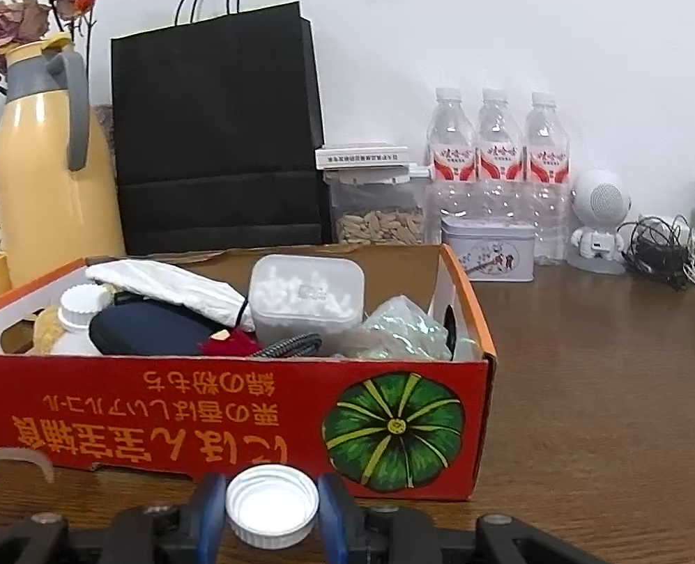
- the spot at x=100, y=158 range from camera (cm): 50.6
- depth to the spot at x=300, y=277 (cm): 29.1
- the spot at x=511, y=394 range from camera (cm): 32.0
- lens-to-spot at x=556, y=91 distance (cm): 64.7
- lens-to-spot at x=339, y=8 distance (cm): 64.0
